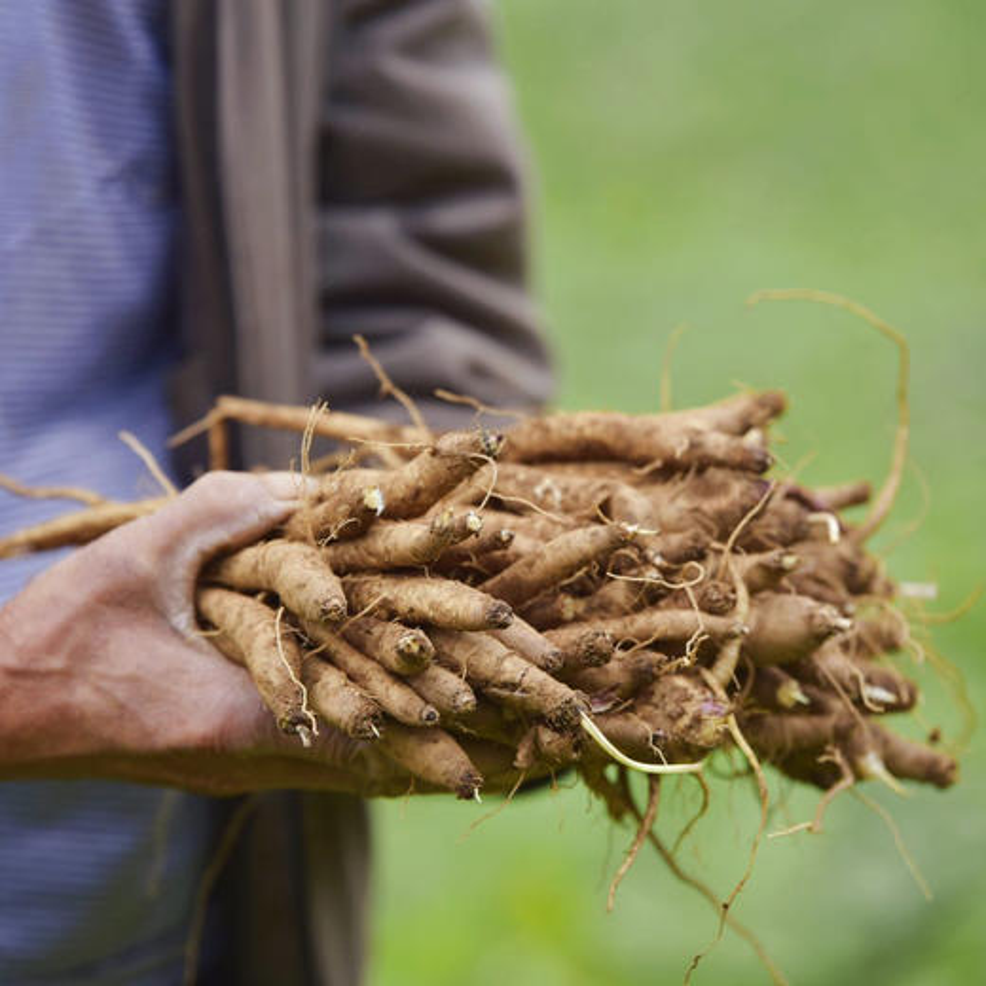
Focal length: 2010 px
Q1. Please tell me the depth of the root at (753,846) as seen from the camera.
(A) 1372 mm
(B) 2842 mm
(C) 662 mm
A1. C

